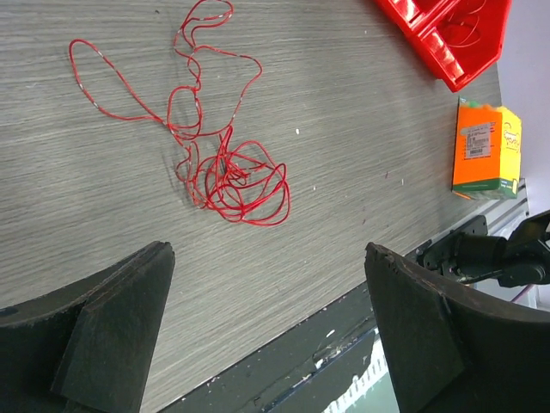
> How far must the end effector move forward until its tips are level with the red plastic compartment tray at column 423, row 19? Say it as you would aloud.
thirty-five centimetres
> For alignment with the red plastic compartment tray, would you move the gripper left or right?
right
